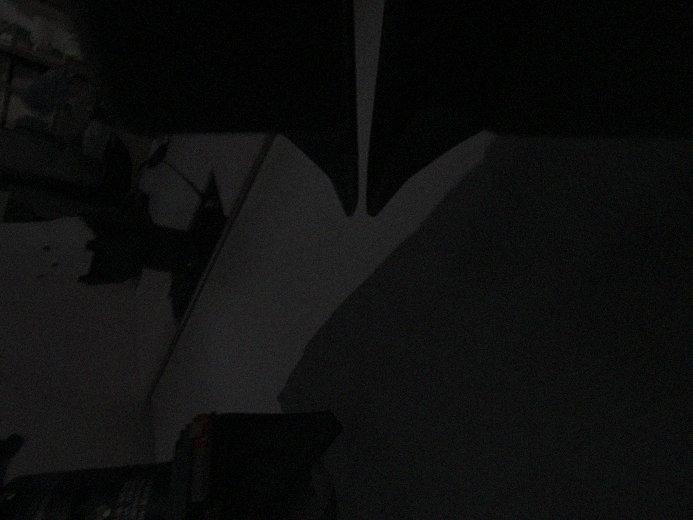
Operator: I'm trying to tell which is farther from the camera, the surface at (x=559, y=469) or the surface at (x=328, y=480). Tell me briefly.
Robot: The surface at (x=328, y=480) is the farther one.
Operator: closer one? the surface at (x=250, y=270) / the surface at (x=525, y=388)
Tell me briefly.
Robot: The surface at (x=525, y=388) is the nearer one.
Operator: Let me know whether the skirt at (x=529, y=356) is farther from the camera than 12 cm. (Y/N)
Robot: Y.
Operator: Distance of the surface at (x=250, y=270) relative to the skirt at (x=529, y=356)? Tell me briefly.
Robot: That's roughly 32.6 cm.
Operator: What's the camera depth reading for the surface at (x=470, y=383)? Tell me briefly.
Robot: 21.8 cm or so.
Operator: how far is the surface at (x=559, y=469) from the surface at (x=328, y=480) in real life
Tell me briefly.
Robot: Just about 16.5 cm.
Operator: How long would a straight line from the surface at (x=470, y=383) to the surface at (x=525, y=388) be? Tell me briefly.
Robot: Close to 3.0 cm.
